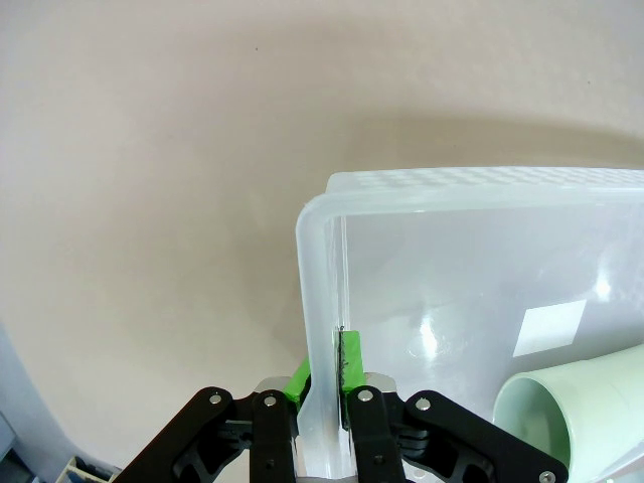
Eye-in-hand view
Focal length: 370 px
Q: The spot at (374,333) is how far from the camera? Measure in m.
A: 0.215
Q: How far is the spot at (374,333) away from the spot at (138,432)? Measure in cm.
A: 28.3
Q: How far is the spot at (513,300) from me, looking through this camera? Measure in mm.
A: 201
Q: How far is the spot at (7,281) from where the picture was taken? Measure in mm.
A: 262
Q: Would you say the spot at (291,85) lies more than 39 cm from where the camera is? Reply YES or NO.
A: NO
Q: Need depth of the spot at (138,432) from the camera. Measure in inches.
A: 12.4
